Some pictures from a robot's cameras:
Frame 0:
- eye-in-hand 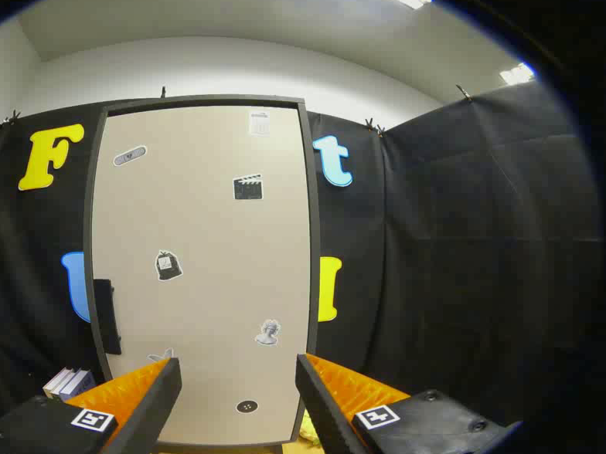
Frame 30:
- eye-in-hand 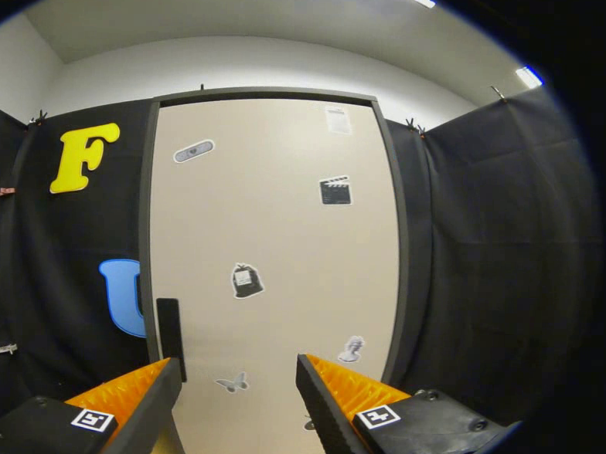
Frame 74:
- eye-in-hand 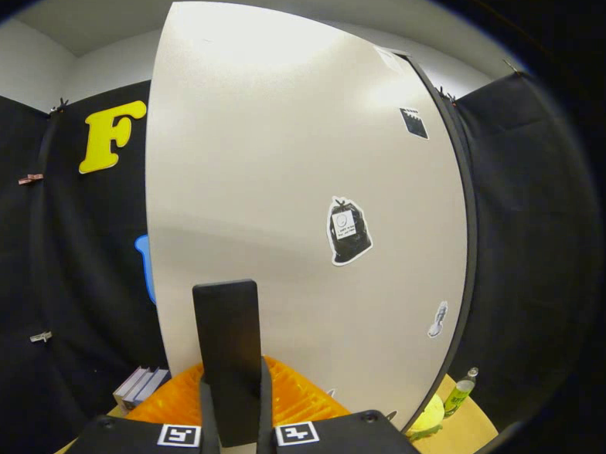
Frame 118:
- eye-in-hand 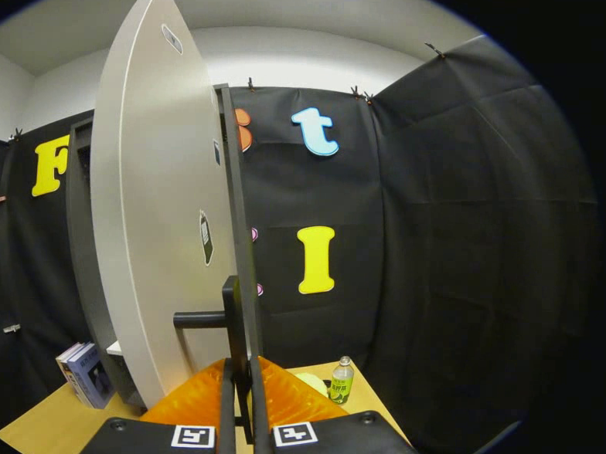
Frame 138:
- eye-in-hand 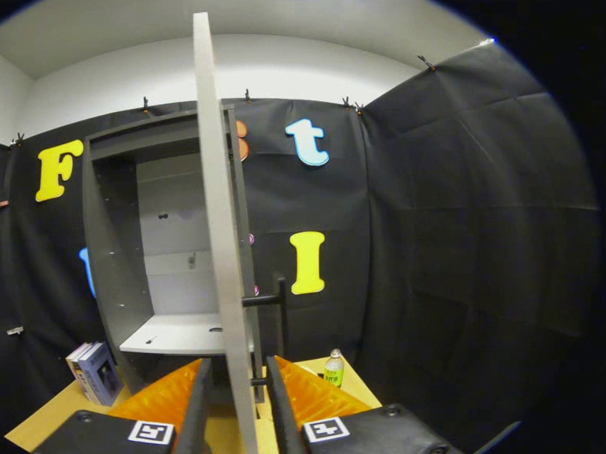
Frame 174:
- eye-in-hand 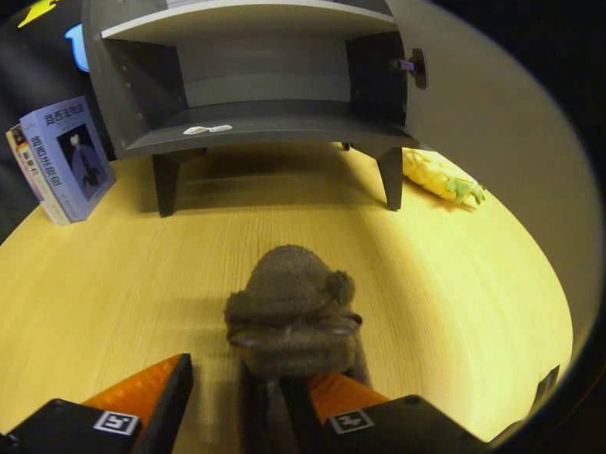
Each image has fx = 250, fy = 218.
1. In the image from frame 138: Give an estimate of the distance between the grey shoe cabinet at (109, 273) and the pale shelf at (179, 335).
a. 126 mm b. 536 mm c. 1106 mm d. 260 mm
d
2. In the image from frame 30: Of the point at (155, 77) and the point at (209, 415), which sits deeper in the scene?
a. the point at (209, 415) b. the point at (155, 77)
b
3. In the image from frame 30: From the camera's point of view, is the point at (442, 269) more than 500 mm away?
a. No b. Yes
b
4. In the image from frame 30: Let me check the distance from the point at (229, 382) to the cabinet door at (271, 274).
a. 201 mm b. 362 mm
a
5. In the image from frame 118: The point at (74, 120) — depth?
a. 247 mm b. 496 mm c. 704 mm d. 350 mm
c
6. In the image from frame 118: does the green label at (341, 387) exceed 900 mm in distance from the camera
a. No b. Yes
a
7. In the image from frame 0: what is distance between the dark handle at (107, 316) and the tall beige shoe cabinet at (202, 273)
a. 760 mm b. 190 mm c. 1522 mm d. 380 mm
b
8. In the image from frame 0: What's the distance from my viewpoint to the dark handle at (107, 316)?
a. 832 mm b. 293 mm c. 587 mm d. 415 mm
b
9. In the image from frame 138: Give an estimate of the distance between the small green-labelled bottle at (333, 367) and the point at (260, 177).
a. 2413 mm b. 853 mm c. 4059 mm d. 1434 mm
b
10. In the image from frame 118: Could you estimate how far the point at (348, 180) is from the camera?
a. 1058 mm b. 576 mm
a
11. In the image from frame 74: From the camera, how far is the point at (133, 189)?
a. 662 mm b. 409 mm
a
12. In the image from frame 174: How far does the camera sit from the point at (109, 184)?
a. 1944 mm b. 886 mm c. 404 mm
c
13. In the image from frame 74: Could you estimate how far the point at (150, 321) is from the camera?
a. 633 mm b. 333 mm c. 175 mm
a
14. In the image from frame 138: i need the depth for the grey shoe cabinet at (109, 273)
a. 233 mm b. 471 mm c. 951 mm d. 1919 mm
b
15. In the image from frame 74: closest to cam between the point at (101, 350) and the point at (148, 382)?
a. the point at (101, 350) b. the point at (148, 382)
b
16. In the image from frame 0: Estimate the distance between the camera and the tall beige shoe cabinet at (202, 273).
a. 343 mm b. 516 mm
a
